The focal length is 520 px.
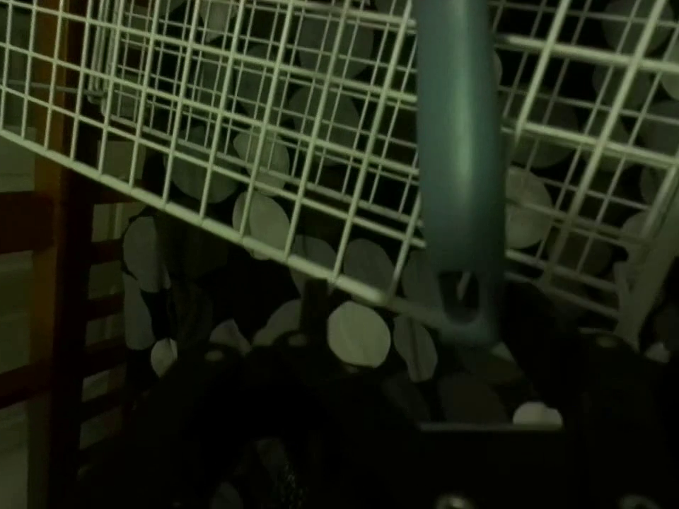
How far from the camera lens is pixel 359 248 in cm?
59.8

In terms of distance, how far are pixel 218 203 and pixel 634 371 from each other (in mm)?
611

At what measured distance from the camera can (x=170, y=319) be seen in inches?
28.34

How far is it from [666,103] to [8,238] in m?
0.73

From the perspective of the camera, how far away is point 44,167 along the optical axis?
27.11 inches

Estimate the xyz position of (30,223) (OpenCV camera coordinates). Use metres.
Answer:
(-0.407, -0.041, 0.670)

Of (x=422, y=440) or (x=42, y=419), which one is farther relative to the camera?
(x=42, y=419)

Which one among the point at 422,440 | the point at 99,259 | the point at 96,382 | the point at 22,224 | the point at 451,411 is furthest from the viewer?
the point at 96,382

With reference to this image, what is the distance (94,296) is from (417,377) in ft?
1.83

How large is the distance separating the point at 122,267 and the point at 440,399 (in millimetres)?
457

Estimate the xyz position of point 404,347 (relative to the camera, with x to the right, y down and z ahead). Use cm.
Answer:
(7.2, 10.4, 58.0)

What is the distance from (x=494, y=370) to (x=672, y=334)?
0.17 meters

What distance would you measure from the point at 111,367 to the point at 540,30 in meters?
0.79

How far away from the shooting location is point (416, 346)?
0.58 meters

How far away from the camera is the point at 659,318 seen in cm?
49.6

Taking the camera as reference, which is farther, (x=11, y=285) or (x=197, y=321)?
(x=11, y=285)

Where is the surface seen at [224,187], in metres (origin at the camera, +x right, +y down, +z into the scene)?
(-0.149, -0.087, 0.667)

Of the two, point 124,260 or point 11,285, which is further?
point 11,285

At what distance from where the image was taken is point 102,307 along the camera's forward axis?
0.81 meters

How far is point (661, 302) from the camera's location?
0.49 meters

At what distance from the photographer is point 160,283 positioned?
703 millimetres

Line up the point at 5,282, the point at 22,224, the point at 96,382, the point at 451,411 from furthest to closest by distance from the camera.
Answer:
the point at 5,282 → the point at 96,382 → the point at 22,224 → the point at 451,411

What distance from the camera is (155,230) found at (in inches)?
26.66
